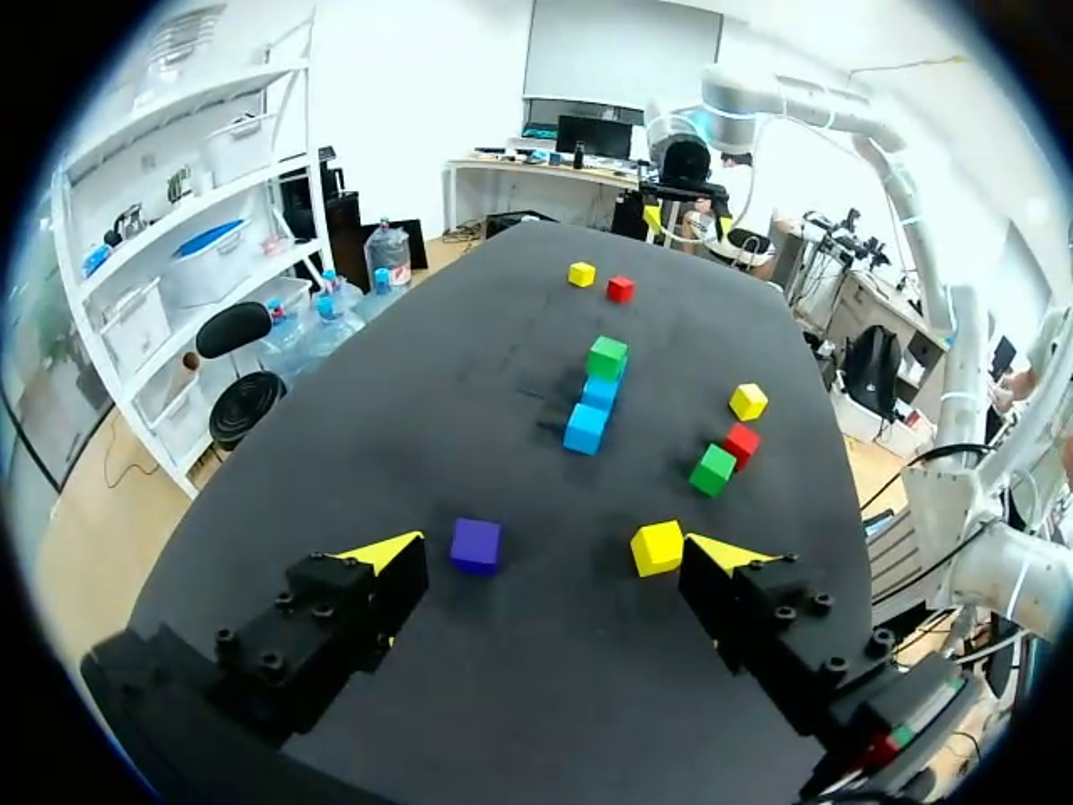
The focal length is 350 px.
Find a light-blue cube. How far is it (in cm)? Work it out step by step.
Position in the image: (587, 423)
Edges: (578, 452), (591, 408)
Apparent size = √((591 - 578)² + (452 - 408)²) = 46 px
Actual size ≈ 4.0 cm
Depth = focal length · actual size / apparent size = 350 · 4.0 / 46 = 30.4 cm
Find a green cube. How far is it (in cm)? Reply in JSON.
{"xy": [713, 470], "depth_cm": 28.0}
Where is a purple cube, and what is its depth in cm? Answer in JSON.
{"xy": [475, 549], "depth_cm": 21.5}
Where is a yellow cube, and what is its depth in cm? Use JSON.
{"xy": [658, 544], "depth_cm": 22.9}
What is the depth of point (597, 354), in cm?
33.1
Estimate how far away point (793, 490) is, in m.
0.30
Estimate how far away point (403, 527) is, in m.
0.25
